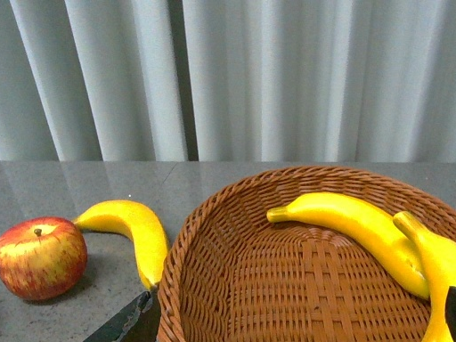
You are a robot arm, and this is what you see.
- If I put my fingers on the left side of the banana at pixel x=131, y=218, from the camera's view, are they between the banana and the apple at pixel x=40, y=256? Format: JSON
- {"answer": "yes"}
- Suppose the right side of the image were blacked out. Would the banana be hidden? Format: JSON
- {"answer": "no"}
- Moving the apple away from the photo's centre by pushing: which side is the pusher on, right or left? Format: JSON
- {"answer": "right"}
